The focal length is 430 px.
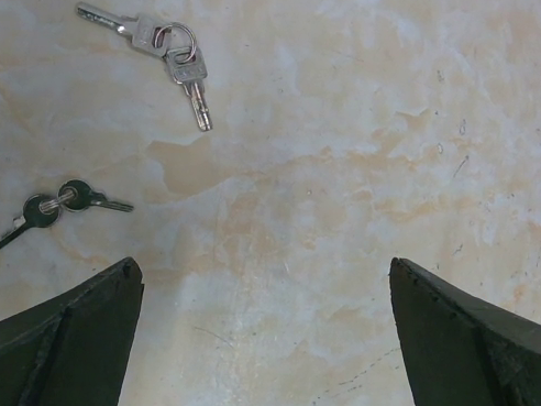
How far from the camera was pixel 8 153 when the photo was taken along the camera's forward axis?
178 mm

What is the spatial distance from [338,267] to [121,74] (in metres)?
0.153

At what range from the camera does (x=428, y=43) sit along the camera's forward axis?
0.908ft

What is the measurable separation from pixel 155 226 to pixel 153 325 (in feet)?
0.156

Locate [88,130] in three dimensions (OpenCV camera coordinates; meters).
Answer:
(-0.082, -0.032, 0.191)

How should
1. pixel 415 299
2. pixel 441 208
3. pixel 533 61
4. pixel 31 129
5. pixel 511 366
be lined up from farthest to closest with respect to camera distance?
pixel 533 61 > pixel 441 208 > pixel 31 129 > pixel 415 299 > pixel 511 366

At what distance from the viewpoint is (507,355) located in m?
0.075

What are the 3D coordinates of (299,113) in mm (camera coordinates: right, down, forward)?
(16, -49, 237)

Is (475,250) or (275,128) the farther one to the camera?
(475,250)

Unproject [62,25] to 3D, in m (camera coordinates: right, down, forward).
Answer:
(-0.091, -0.077, 0.187)

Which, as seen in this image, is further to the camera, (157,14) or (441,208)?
(441,208)

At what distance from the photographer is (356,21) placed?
0.253m

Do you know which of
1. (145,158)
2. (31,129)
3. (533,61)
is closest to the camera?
(31,129)

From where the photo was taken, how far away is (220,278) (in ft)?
0.715

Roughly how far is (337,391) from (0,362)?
0.214 meters

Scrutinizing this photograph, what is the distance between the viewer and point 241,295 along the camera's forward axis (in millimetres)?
223

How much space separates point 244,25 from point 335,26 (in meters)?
0.057

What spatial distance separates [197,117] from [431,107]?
15.5cm

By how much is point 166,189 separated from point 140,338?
0.235 ft

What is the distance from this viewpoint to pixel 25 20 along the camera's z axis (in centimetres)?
18.1

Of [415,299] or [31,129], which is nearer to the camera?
[415,299]

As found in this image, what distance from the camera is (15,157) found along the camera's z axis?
0.179 m

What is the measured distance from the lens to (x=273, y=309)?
0.231m
